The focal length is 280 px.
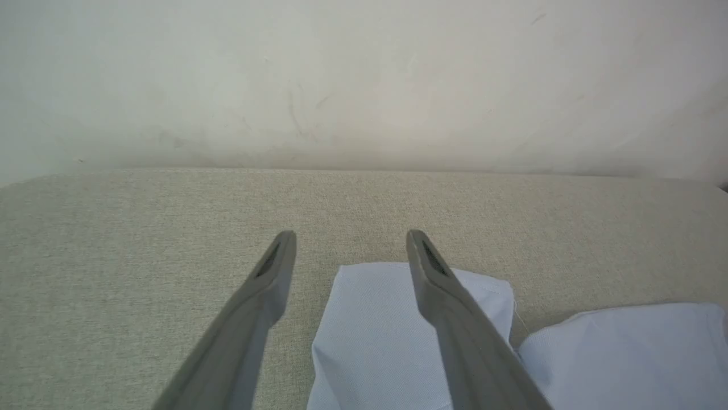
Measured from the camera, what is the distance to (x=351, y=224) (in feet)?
0.878

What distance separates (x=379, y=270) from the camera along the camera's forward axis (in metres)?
0.237

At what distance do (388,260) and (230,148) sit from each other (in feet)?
0.962

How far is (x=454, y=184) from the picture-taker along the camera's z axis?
0.326 metres

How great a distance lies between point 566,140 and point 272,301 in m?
0.526

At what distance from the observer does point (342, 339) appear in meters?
0.207

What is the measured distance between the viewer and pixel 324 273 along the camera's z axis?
0.771 feet

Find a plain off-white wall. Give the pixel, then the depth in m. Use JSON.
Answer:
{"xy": [364, 74], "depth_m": 0.312}

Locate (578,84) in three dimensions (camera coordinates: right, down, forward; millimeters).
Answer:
(274, -142, 342)

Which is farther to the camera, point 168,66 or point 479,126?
point 479,126

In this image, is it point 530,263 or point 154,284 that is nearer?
point 154,284

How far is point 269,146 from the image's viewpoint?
40.8 centimetres

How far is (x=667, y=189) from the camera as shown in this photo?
0.397 metres

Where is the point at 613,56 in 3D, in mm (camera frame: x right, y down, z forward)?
(292, -164, 309)

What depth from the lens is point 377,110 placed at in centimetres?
36.2

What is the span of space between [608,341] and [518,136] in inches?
11.53

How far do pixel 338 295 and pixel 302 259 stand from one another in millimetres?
43

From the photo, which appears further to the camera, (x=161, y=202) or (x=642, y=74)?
(x=642, y=74)
